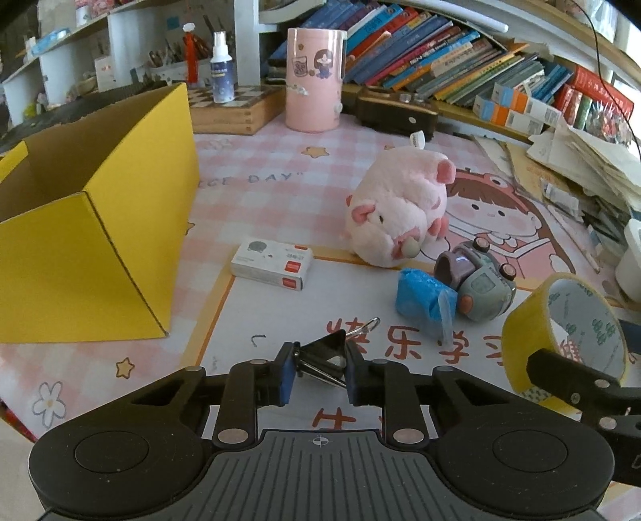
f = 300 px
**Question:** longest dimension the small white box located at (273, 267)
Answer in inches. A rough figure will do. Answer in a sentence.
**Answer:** Judging from the image, the small white box located at (273, 267) is about 2 in long.

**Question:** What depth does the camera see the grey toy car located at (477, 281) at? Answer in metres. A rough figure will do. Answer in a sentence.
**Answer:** The z-distance from the camera to the grey toy car located at (477, 281) is 0.18 m.

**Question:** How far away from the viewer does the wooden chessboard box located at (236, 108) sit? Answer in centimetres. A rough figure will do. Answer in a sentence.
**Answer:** The camera is separated from the wooden chessboard box located at (236, 108) by 37 cm.

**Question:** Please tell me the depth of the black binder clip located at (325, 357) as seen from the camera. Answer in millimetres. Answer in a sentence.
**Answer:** Relative to the camera, the black binder clip located at (325, 357) sits at a depth of 134 mm.

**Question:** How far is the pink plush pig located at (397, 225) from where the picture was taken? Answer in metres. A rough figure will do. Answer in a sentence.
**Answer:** The pink plush pig located at (397, 225) appears at a camera distance of 0.20 m.

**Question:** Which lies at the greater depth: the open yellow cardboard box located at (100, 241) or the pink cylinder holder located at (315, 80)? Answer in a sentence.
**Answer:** Comparing the open yellow cardboard box located at (100, 241) with the pink cylinder holder located at (315, 80), the object at greater depth is the pink cylinder holder.

